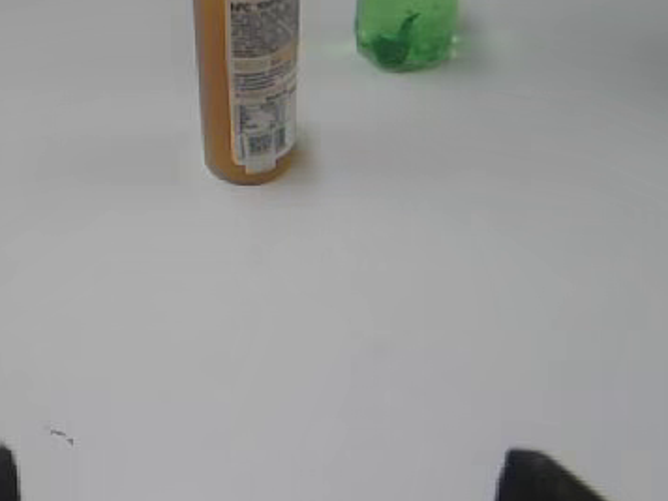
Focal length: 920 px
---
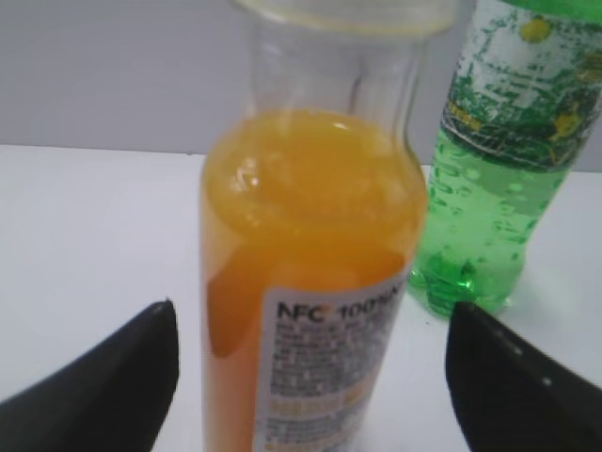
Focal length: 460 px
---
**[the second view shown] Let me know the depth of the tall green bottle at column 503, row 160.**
Around 7.8 inches

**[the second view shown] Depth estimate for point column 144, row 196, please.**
Around 11.8 inches

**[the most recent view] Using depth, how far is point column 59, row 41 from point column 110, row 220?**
Around 5.0 inches

